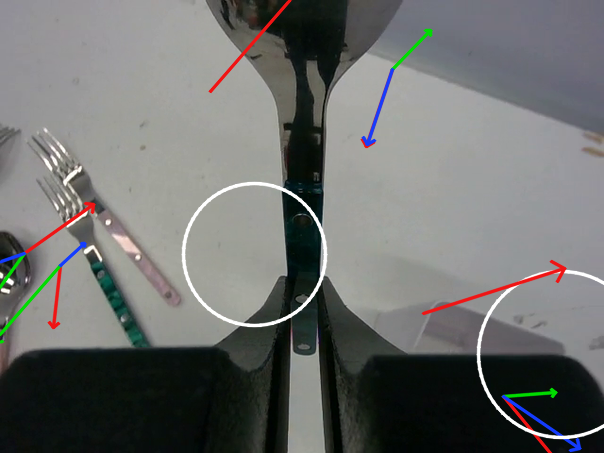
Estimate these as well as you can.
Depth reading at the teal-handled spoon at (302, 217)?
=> Estimated at 4.3 in.
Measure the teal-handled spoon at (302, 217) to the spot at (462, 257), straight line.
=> Roughly 13.0 in.
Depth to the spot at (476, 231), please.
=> 15.8 in or so.
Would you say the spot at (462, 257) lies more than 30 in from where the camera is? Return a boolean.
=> False
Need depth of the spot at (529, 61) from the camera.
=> Roughly 17.0 in.
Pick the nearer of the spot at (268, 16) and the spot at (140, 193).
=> The spot at (268, 16) sits closer.
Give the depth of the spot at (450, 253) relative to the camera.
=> Estimated at 15.4 in.
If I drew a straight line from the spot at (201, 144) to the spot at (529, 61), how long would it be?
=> Best guess: 15.4 in.
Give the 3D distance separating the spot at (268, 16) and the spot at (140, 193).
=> Straight line: 13.2 in.
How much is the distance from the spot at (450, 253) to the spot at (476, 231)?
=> Roughly 1.6 in.
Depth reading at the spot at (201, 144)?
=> About 15.5 in.
